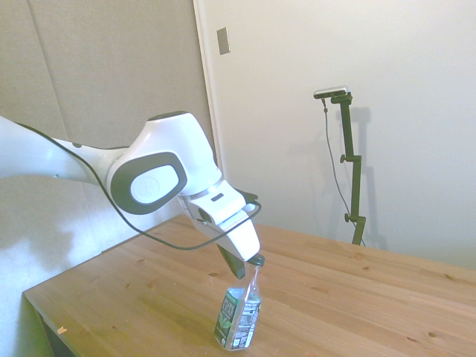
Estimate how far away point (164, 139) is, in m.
0.434
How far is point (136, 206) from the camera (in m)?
0.413
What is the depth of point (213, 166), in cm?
48.5
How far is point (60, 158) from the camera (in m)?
0.451
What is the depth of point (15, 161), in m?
0.390
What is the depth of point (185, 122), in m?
0.447
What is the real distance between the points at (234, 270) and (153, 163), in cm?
28.3
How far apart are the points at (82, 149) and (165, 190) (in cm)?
16.8
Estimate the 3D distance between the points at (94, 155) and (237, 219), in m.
0.260
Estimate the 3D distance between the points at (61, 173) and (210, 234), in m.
0.270
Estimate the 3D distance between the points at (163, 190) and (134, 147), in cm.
7.6
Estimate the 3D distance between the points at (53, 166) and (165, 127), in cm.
18.3
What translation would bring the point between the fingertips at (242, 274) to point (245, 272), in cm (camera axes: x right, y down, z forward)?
0.6, -0.7, -0.7
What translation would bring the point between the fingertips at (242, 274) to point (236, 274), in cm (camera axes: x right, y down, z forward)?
-1.2, -0.3, -0.8
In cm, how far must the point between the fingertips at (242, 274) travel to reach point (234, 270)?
2.6
